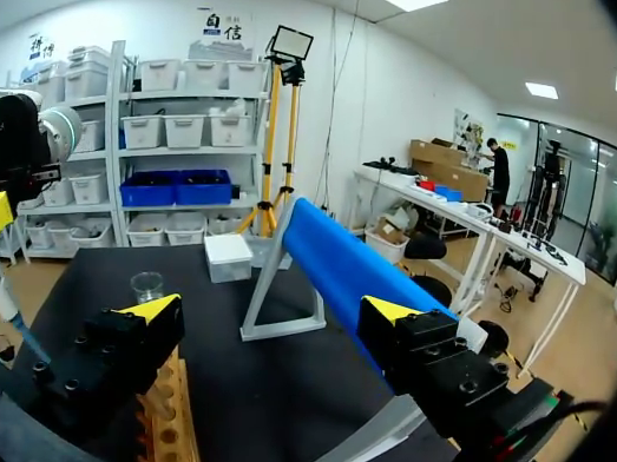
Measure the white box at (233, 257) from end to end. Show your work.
Actual size ≈ 10.6 cm
Edge pixels: (207, 260), (252, 255)
Apparent size = √((252 − 207)² + (260 − 255)²) = 45 px
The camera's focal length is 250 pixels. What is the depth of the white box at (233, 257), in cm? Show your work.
Depth = focal length × actual size / apparent size = 250 × 10.6 / 45 = 58.9 cm
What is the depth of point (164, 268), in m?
0.607
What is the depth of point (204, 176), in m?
2.153
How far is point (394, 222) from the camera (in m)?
2.578
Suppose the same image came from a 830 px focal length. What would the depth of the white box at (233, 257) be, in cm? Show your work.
Depth = focal length × actual size / apparent size = 830 × 10.6 / 45 = 195.5 cm
